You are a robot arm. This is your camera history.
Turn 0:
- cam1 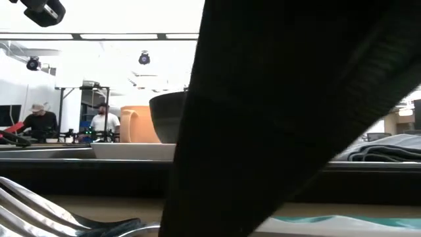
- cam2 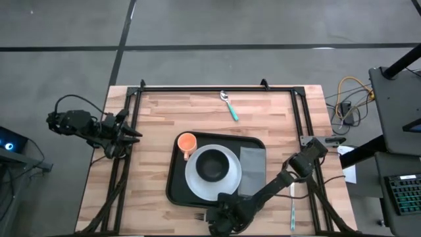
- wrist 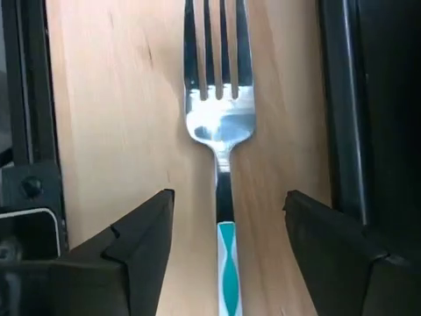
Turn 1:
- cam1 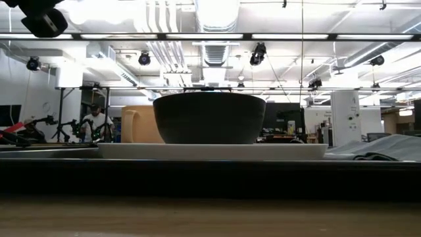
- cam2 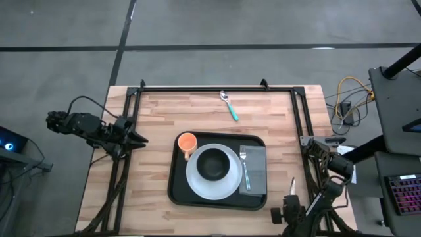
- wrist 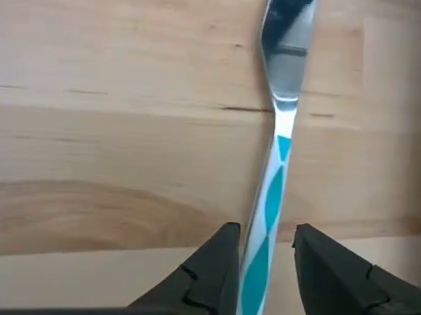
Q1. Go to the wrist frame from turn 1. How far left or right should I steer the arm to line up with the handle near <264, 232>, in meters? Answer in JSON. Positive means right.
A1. {"right_m": -0.003}

